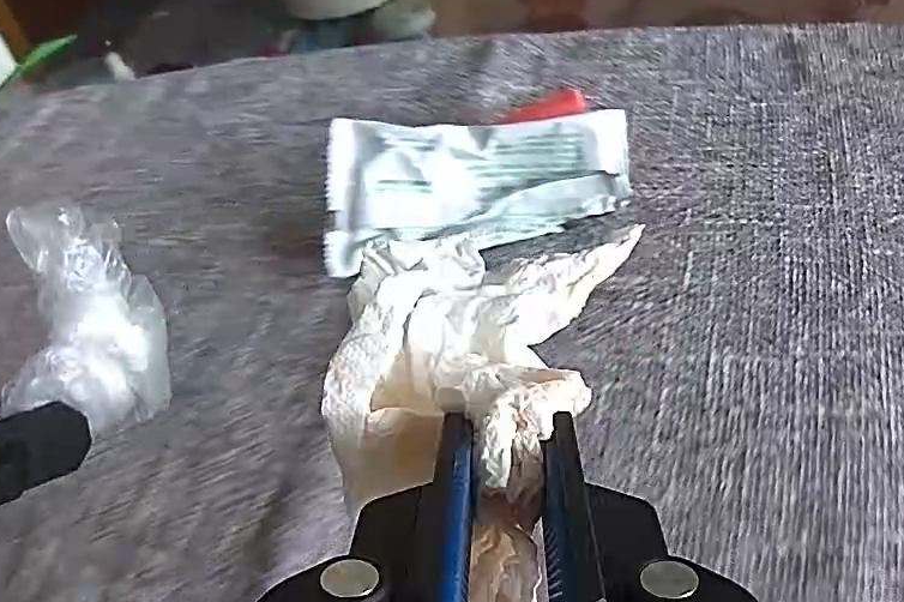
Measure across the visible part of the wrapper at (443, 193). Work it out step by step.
Physical size ~ 13.2 cm
Endpoints: (324, 198), (632, 187)
Apparent size = sqrt((632 - 324)**2 + (198 - 187)**2) = 308 px
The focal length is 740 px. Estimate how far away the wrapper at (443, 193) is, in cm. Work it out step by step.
Depth = focal length * physical size / apparent size = 740 * 13.2 / 308 = 31.7 cm
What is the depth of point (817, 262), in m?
0.275
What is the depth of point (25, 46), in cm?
161.1
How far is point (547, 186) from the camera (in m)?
0.307
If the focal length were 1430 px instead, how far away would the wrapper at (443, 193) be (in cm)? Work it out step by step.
Depth = focal length * physical size / apparent size = 1430 * 13.2 / 308 = 61.3 cm
